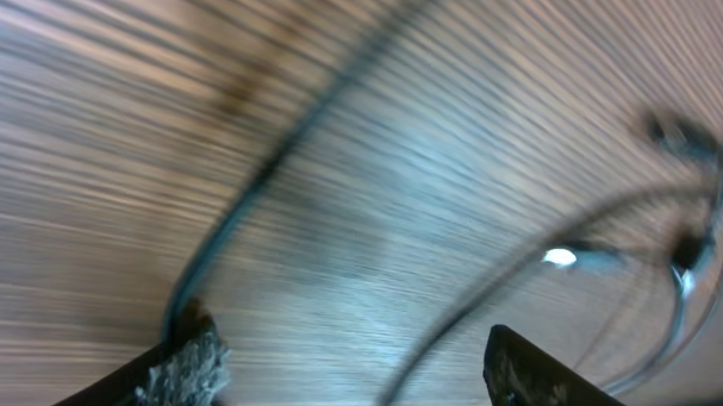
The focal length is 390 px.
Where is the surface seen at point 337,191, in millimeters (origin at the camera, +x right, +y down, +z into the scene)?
(-6, -3, 93)

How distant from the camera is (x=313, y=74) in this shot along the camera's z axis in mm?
78

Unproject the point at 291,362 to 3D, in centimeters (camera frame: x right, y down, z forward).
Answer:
(-2.1, 4.7, 11.3)

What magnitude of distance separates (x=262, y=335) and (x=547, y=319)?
124 mm

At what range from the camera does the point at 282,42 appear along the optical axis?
0.073m

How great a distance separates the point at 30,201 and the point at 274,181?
0.145 feet

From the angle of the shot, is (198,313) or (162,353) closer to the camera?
(162,353)

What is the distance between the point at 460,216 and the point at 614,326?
14.5cm

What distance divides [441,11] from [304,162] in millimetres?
44

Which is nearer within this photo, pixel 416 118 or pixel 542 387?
pixel 542 387

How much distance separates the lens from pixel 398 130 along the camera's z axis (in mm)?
93

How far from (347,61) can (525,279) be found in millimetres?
108

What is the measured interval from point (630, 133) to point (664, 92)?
1.7 cm

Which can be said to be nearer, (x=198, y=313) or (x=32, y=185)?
(x=32, y=185)

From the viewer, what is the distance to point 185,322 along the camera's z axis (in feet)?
0.301

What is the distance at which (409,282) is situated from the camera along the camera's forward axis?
118 millimetres

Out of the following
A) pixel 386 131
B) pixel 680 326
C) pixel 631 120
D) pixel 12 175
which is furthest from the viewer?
pixel 680 326

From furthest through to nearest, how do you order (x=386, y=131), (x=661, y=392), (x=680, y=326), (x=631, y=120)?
1. (x=661, y=392)
2. (x=680, y=326)
3. (x=631, y=120)
4. (x=386, y=131)

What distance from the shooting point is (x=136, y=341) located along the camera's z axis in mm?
89

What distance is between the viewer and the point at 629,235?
0.533 ft

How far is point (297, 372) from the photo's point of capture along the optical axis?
116mm

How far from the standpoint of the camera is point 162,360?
0.069 metres

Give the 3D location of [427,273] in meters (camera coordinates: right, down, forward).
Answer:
(0.020, 0.022, 0.120)
